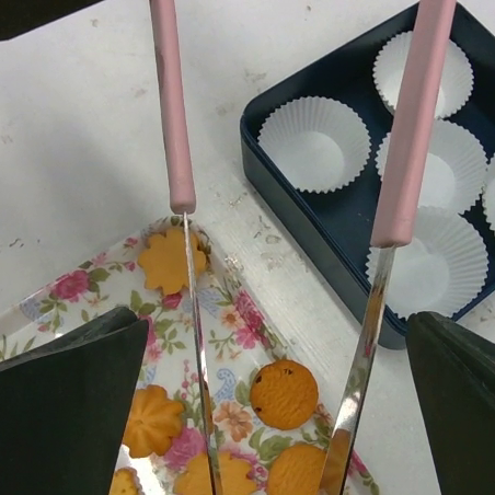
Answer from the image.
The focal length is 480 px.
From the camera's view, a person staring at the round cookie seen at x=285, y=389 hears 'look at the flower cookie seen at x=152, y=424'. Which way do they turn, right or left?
Left.
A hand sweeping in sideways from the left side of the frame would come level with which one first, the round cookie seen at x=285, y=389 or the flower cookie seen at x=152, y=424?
The flower cookie.
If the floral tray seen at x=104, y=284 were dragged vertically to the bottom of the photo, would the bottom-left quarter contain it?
Yes.
